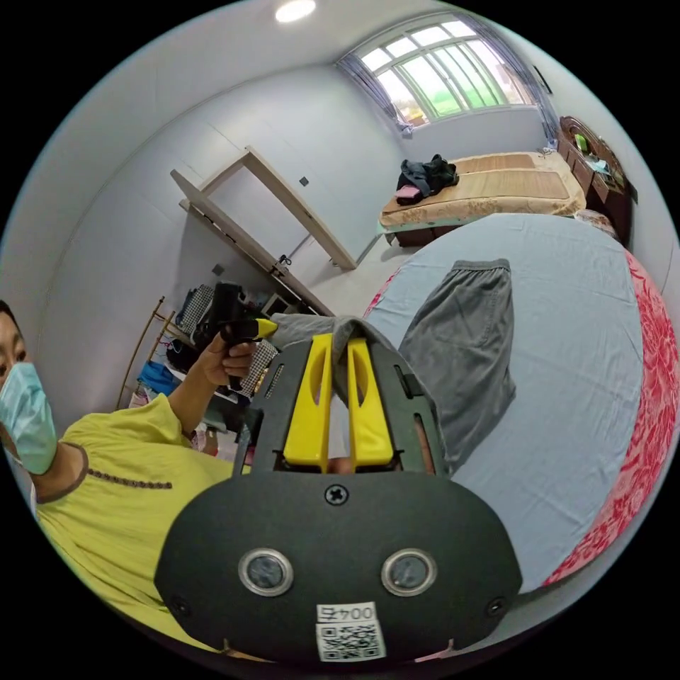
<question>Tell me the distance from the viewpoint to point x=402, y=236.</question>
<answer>~2.997 meters</answer>
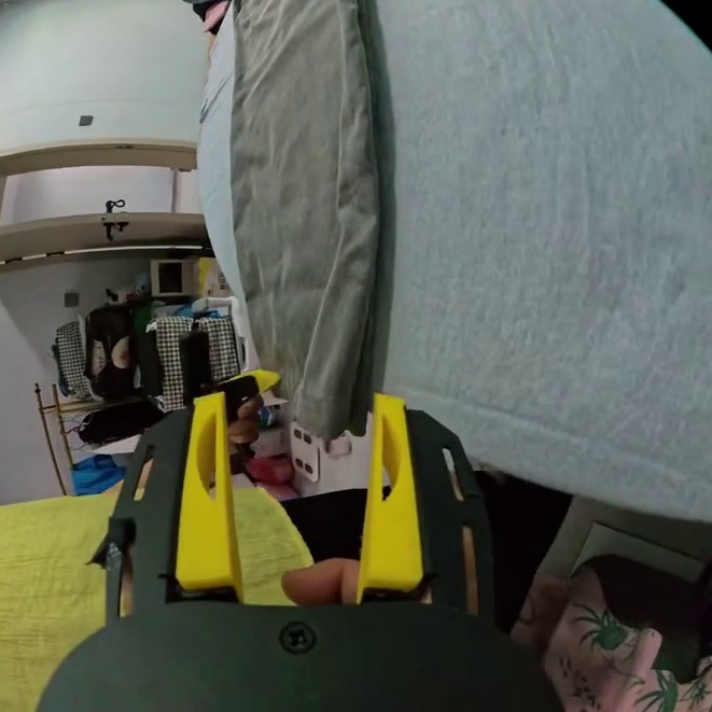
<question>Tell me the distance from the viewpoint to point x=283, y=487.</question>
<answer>~3.015 meters</answer>
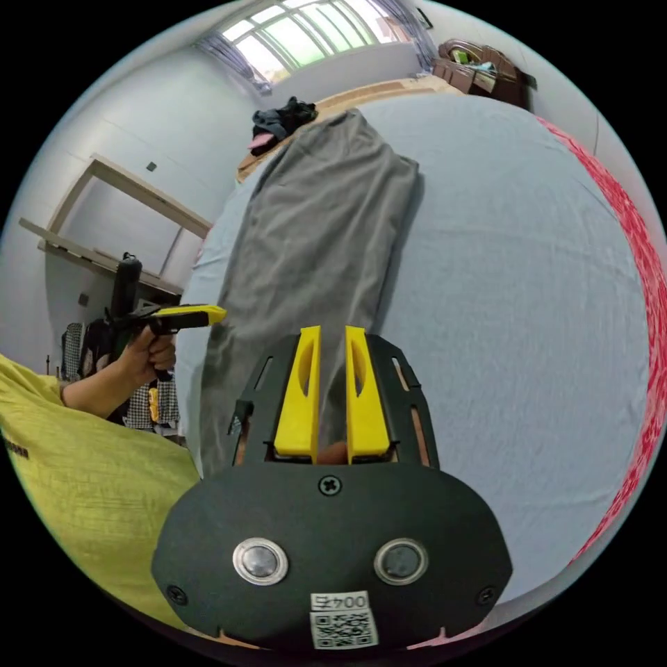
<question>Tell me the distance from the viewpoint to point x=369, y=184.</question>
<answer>~0.310 meters</answer>
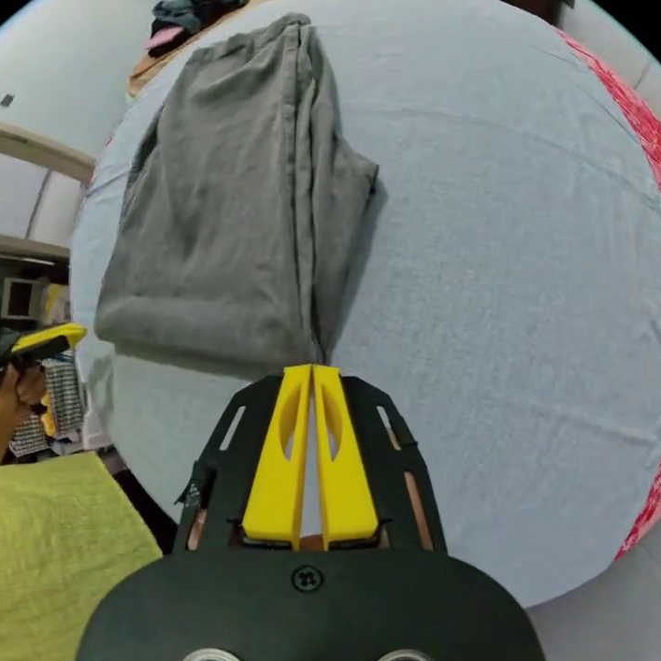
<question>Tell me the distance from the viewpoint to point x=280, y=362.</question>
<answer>~0.316 meters</answer>
